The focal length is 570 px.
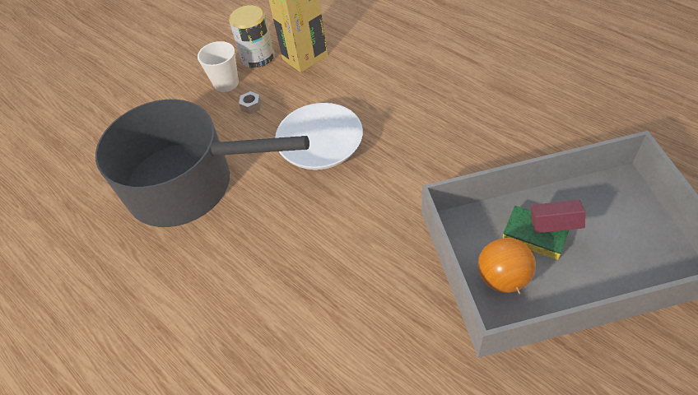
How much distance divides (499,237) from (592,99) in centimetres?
37.2

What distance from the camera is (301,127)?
3.545 feet

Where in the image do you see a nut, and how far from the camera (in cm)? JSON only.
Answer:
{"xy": [247, 104], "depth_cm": 112.3}

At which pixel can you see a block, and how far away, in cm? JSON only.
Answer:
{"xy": [558, 216], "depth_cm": 84.7}

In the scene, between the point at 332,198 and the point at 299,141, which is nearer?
the point at 299,141

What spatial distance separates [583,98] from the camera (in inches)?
42.46

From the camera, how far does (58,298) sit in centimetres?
91.9

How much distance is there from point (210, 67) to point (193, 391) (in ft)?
2.019

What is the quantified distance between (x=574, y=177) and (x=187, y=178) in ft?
2.117

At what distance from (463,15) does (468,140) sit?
0.373 meters

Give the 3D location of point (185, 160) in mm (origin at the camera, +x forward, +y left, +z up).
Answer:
(1069, 307, 69)

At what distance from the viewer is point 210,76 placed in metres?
1.147

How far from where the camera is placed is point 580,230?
90.4 centimetres

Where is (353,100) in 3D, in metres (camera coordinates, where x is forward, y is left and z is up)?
(1.131, -0.009, 0.192)

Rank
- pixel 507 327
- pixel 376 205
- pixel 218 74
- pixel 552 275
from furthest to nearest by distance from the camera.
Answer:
pixel 218 74 > pixel 376 205 > pixel 552 275 > pixel 507 327

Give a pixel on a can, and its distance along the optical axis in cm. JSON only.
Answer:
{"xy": [252, 36], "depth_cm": 114.7}

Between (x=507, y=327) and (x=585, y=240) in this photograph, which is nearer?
(x=507, y=327)

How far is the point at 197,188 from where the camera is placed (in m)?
0.941

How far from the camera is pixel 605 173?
38.03 inches

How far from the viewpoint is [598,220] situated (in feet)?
2.992

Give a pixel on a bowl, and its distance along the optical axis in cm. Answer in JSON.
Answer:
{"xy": [324, 135], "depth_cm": 107.6}
